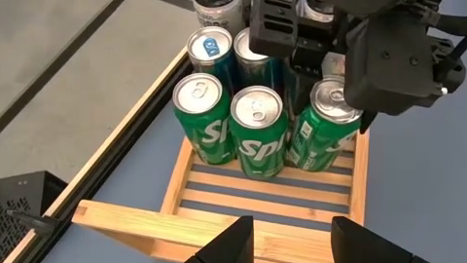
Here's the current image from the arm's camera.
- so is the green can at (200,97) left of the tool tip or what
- yes
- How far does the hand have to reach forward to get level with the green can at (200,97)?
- roughly 25.6cm
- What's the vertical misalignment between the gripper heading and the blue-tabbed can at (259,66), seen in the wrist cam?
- up 4.9cm
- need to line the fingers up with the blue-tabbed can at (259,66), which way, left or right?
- left
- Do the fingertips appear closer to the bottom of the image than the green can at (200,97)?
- yes
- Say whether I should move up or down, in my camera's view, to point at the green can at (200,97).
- up
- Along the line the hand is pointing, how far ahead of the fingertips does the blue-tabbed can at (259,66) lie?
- roughly 27.2cm
